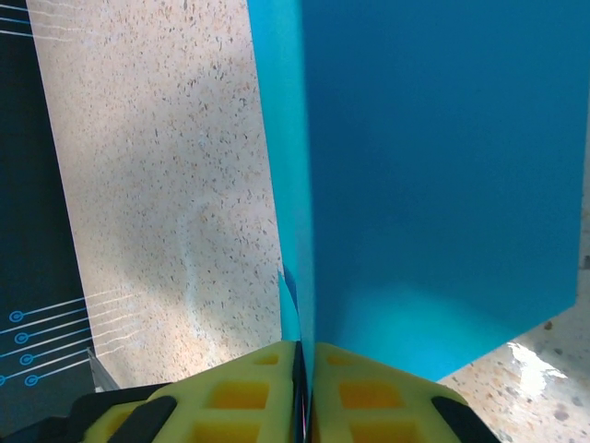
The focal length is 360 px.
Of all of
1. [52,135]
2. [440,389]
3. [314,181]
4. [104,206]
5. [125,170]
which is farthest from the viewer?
[52,135]

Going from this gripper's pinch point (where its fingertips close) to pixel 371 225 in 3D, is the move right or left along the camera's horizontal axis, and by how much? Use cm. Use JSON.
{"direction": "right", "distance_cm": 2.1}

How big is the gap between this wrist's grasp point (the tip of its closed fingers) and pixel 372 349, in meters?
0.037

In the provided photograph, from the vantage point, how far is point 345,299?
0.384 ft

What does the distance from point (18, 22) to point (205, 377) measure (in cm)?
68.0

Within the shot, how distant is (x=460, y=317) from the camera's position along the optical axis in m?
0.101

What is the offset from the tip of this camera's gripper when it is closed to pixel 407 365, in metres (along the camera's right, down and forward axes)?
(0.035, 0.011, 0.023)

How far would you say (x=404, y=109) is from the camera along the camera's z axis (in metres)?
0.098

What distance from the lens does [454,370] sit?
0.107 metres

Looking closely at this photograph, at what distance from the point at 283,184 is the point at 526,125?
0.090m

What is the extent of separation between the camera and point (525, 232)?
8.5cm

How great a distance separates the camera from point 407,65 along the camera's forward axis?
9.6cm

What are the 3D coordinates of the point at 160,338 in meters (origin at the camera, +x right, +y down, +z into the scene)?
(-0.119, 0.099, 0.316)

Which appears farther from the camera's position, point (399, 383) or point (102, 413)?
point (102, 413)

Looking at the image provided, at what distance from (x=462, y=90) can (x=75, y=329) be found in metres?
0.703

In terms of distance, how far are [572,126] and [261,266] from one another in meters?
0.133

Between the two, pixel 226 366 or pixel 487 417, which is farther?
pixel 487 417

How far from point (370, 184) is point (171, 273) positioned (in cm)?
20.5

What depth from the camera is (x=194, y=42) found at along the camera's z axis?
189mm

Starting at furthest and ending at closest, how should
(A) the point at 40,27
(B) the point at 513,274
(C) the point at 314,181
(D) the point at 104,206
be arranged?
(A) the point at 40,27
(D) the point at 104,206
(C) the point at 314,181
(B) the point at 513,274

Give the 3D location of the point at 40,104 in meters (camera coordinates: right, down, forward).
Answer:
(-0.392, -0.184, 0.546)

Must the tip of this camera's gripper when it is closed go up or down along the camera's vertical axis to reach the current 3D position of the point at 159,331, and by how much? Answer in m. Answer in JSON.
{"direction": "down", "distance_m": 0.060}

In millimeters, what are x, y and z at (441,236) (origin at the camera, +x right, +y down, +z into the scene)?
(40, 3, 99)

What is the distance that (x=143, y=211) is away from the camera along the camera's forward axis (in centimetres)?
29.2

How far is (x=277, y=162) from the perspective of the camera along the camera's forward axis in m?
0.153

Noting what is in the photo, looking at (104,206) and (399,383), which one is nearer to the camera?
(399,383)

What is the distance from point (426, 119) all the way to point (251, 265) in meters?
0.116
